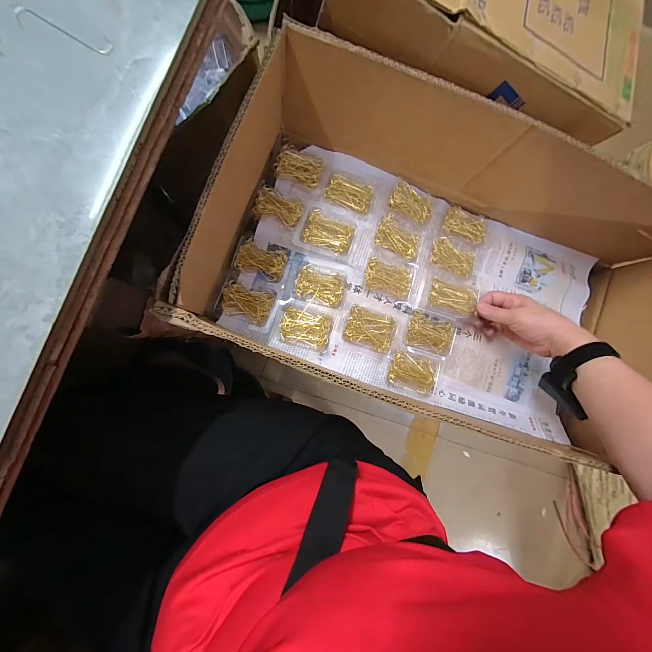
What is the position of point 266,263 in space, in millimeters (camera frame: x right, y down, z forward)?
(-89, -92, 451)

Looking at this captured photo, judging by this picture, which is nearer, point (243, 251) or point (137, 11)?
point (137, 11)

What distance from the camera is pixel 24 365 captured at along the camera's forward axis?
0.651ft

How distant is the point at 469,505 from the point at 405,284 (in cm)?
95.1

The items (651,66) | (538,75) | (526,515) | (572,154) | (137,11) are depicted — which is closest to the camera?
(137,11)

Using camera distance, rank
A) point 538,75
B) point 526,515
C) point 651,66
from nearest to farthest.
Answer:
point 538,75
point 526,515
point 651,66

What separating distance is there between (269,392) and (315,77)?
30.95 inches

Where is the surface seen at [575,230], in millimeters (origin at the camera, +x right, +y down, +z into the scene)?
(422, -161, 515)

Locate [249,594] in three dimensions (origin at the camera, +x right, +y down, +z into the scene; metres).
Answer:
(-0.064, 0.225, 0.255)

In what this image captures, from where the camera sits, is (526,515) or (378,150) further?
(526,515)

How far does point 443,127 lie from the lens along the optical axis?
14.58 inches

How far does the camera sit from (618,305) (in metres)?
0.480

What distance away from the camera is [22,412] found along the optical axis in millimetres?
204

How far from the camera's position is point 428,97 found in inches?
13.18

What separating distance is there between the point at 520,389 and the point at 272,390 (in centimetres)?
67.8

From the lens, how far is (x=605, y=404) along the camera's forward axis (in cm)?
32.3

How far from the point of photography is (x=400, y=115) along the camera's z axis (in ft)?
1.201

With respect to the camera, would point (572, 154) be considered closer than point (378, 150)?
Yes

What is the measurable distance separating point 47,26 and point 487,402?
616 mm

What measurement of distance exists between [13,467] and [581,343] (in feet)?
1.818

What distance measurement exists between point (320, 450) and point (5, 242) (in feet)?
1.136

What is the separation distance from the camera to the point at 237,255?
17.60 inches

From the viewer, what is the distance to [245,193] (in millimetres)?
415
